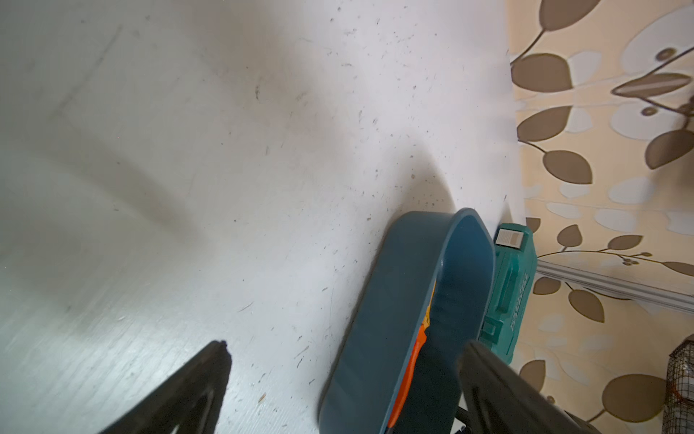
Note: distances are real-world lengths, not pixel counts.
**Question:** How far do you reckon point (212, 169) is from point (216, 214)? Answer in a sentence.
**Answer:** The actual distance between point (212, 169) and point (216, 214) is close to 2.3 cm.

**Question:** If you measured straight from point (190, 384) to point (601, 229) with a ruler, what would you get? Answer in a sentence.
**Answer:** The actual distance between point (190, 384) and point (601, 229) is close to 87.8 cm.

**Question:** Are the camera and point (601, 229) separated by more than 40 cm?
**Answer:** Yes

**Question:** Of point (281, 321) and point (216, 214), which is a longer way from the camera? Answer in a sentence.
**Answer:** Measured from the camera, the farther of point (281, 321) and point (216, 214) is point (281, 321).

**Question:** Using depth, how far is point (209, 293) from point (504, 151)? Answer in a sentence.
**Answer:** The estimated distance from point (504, 151) to point (209, 293) is 52.3 cm.

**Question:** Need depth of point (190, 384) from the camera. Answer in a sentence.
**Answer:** In camera coordinates, point (190, 384) has a depth of 7.2 cm.

